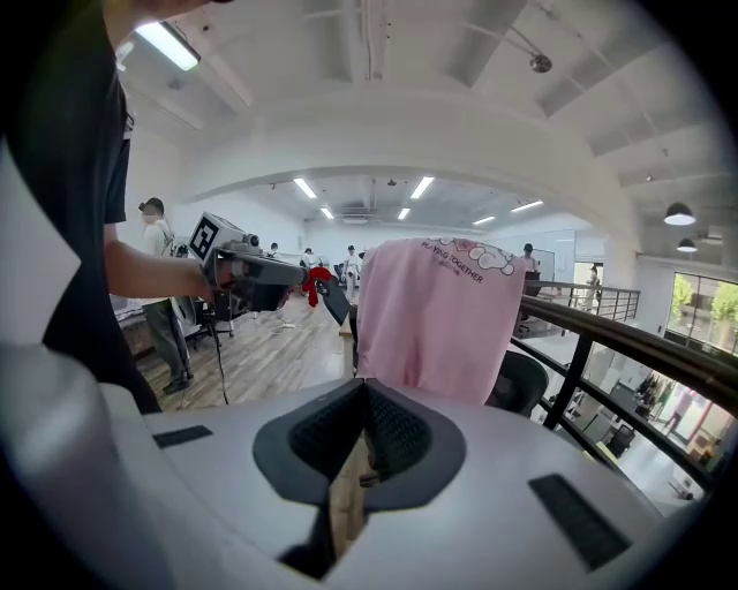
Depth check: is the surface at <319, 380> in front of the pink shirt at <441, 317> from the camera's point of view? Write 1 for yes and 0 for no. 0
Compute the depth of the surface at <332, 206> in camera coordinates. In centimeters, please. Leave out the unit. 449.4
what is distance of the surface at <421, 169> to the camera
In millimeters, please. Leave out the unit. 1663
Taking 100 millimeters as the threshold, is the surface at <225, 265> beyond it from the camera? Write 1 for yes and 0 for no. 1
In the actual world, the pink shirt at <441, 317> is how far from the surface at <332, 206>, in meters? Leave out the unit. 5.078
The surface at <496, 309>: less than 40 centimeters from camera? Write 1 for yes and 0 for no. 1
